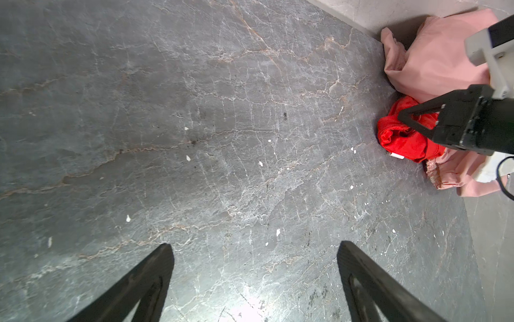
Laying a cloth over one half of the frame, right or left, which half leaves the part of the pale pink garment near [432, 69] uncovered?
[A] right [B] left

B

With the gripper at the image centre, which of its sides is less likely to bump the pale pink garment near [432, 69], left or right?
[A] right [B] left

B

